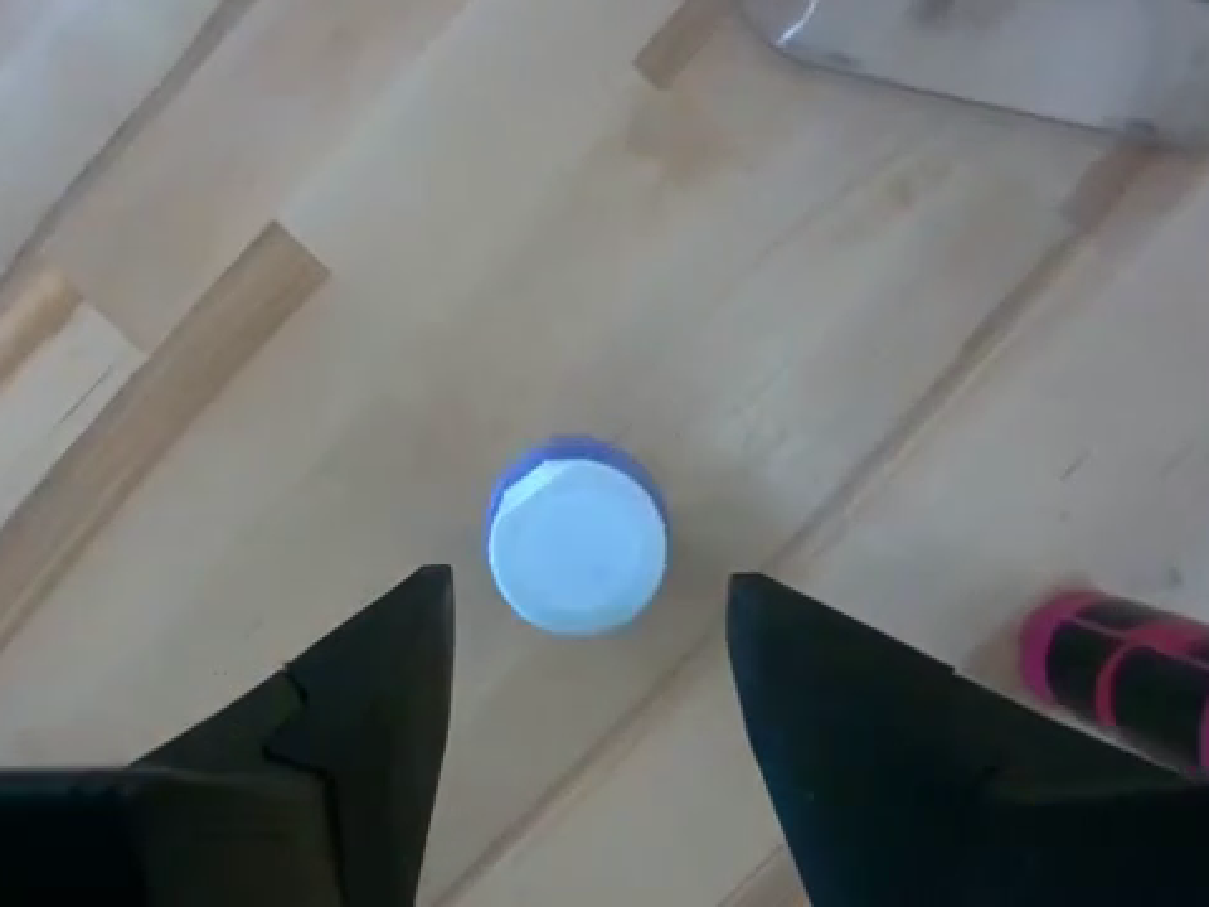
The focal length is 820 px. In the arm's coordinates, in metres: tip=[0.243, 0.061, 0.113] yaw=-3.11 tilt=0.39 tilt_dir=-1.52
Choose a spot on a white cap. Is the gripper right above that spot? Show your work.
White cap: pixel (575, 525)
Going straight down, the gripper lands at: (585, 591)
Offset right in the image ≈ -0.002 m
Offset up in the image ≈ 0.010 m
Image right, in the arm's axes = (cos(yaw), sin(yaw)) = (cos(-3.11), sin(-3.11)) = (-1.000, -0.032)
Image up, in the arm's axes = (-sin(yaw), cos(yaw)) = (0.032, -1.000)
Move = offset right · image right + offset up · image up = -0.002 · (-1.000, -0.032) + 0.010 · (0.032, -1.000) = (0.002, -0.010) m
Goal = tip + move = (0.243, 0.061) + (0.002, -0.010) = (0.245, 0.051) m
Length of the move = √(0.002² + (-0.010)²) = 0.010 m
Lined up (within 0.02 m)? 0.010 < 0.02, so yes
